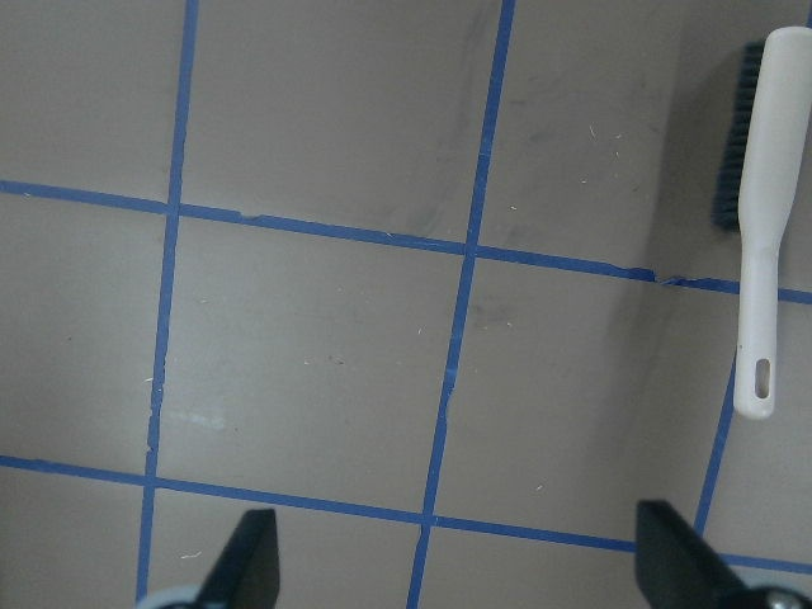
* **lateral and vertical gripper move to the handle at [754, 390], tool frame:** 9 inches right / 1 inch down
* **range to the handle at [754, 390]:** 16 inches
